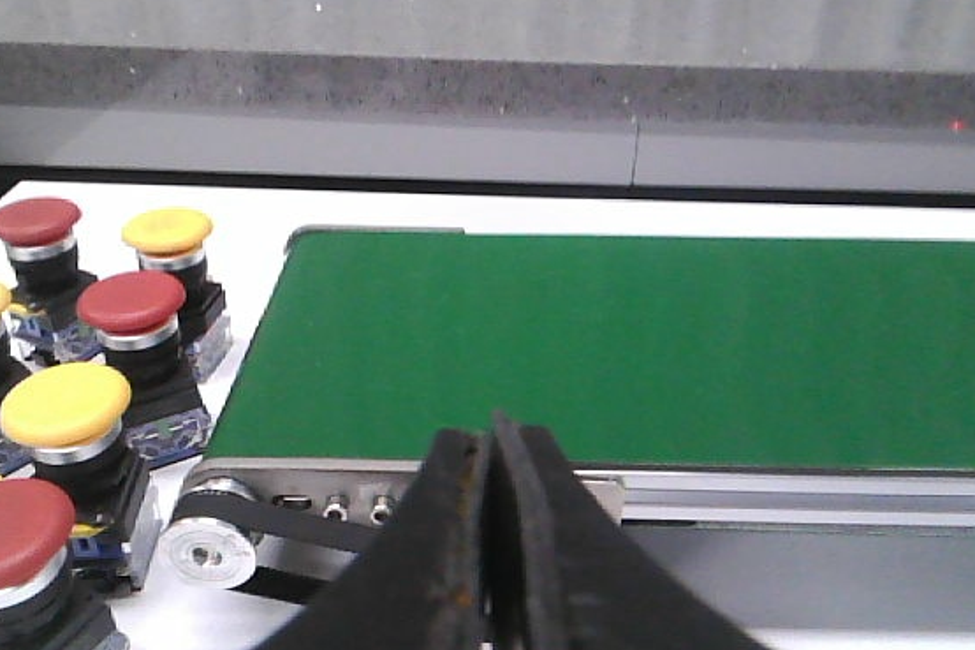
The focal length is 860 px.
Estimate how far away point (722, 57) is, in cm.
53.2
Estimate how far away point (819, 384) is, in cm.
29.9
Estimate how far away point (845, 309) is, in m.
0.34
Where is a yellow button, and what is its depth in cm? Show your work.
Pixel: (67, 406)
Opposite edges: (2, 404), (127, 404)
Size in the image = 127 - 2 = 125 px
Real size ≈ 3.8 cm
Distance = focal length · real size / size in the image = 860 · 3.8 / 125 = 26.1 cm
